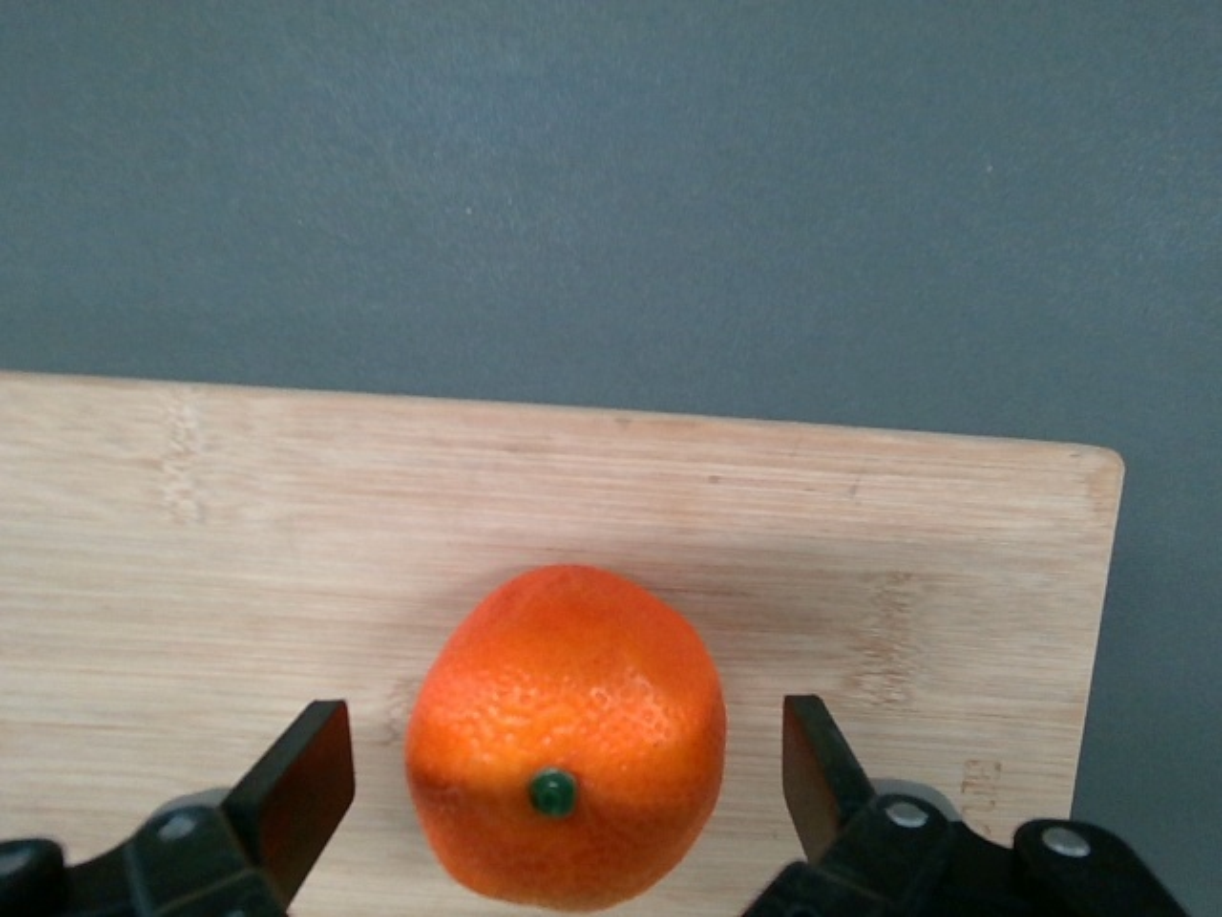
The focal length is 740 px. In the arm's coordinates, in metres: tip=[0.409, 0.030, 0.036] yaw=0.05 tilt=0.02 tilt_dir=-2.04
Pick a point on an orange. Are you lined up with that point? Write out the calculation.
Orange: pixel (566, 744)
Where the gripper would land: (570, 746)
Offset right in the image: about 0.002 m
Offset up in the image: about 0.015 m
Image right, in the arm's axes = (cos(yaw), sin(yaw)) = (cos(0.05), sin(0.05)) = (0.999, 0.050)
Image up, in the arm's axes = (-sin(yaw), cos(yaw)) = (-0.050, 0.999)
Move = offset right * image right + offset up * image up = 0.002 * (0.999, 0.050) + 0.015 * (-0.050, 0.999) = (0.001, 0.015) m
New position = tip + move = (0.409, 0.030) + (0.001, 0.015) = (0.410, 0.045) m
Length of the move = sqrt(0.001^2 + 0.015^2) = 0.015 m
Lined up (within 0.02 m)? 0.015 < 0.02, so yes
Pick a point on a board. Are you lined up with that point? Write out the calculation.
Board: pixel (226, 554)
Where the gripper would land: (570, 746)
Offset right in the image: about -0.090 m
Offset up in the image: about 0.038 m
Image right, in the arm's axes = (cos(yaw), sin(yaw)) = (cos(0.05), sin(0.05)) = (0.999, 0.050)
Image up, in the arm's axes = (-sin(yaw), cos(yaw)) = (-0.050, 0.999)
Move = offset right * image right + offset up * image up = -0.090 * (0.999, 0.050) + 0.038 * (-0.050, 0.999) = (-0.092, 0.033) m
New position = tip + move = (0.409, 0.030) + (-0.092, 0.033) = (0.317, 0.063) m
Length of the move = sqrt((-0.092)^2 + 0.033^2) = 0.098 m
Lined up (within 0.02 m)? 0.098 >= 0.02, so no
